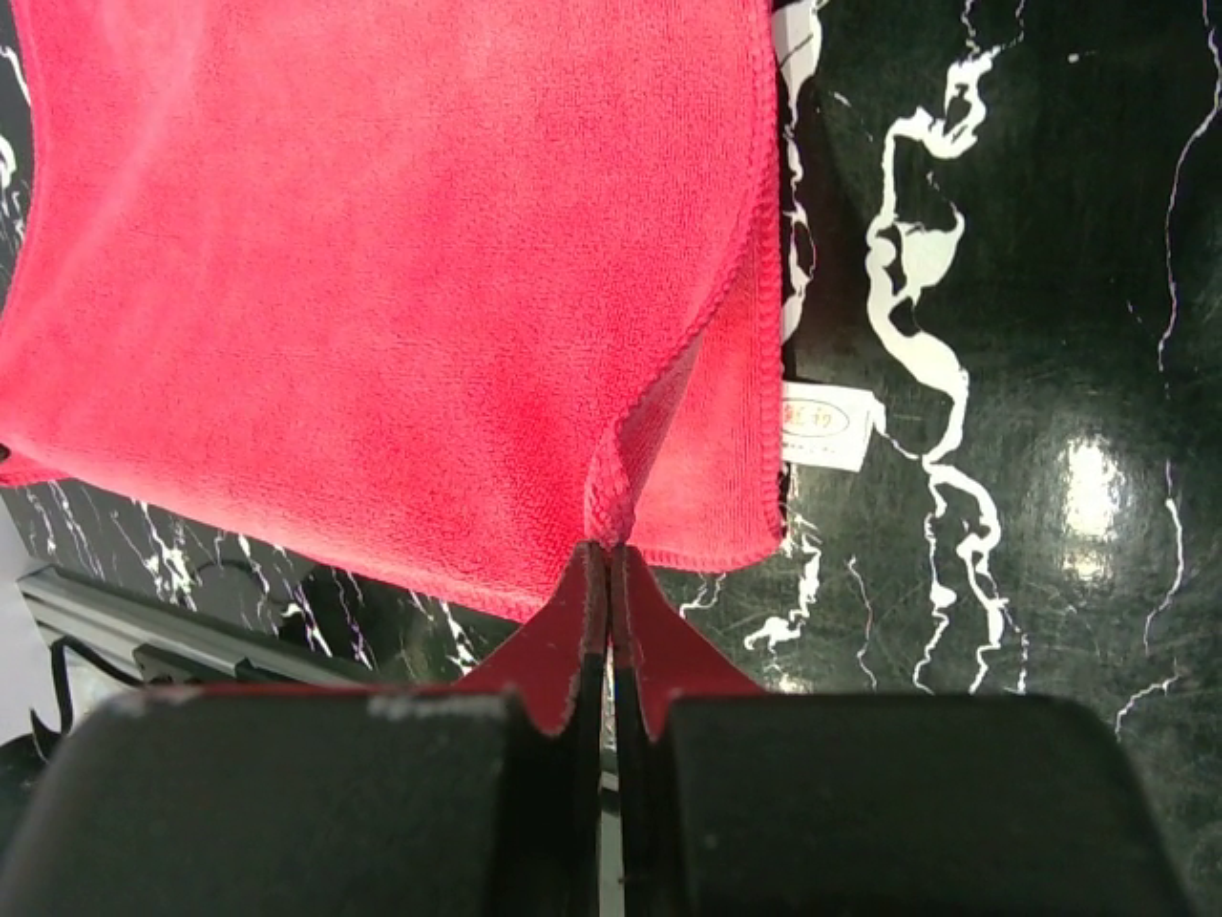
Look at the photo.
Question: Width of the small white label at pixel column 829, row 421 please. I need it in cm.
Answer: About 2.5 cm.

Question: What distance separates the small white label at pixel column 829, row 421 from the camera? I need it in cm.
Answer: About 21.6 cm.

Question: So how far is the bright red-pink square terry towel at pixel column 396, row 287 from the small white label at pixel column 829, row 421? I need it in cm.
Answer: About 13.7 cm.

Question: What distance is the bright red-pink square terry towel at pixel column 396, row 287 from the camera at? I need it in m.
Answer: About 0.231 m.

